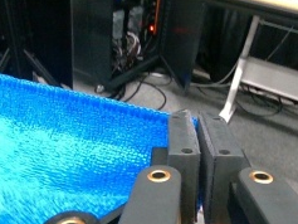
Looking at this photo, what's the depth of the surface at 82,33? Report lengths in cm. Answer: Around 145.0 centimeters
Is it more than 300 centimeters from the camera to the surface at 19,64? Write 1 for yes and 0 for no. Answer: 0
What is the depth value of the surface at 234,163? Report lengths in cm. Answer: Around 7.5 centimeters
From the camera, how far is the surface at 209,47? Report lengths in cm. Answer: Around 190.1 centimeters
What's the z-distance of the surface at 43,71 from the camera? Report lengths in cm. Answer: Around 148.8 centimeters
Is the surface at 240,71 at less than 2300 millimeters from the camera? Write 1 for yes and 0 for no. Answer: 1
